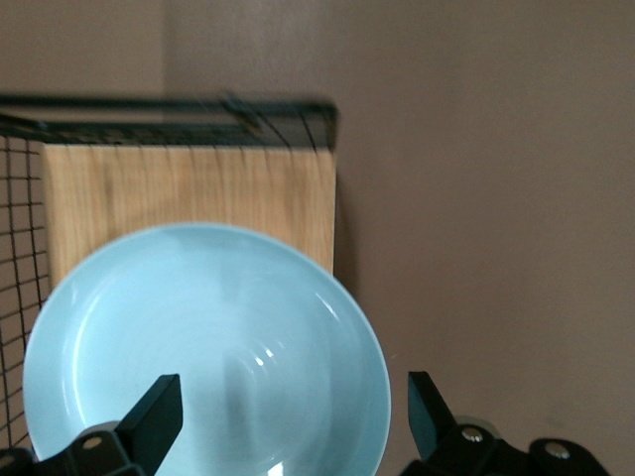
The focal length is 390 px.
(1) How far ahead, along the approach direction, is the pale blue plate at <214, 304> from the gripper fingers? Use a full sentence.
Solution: Depth-wise, along the approach, the pale blue plate at <214, 304> lies in front of the fingers by 4.1 cm.
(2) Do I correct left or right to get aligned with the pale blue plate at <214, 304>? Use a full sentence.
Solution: The pale blue plate at <214, 304> is positioned to the gripper's left.
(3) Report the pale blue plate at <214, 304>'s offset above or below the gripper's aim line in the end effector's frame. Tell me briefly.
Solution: Go 2.1 cm up.
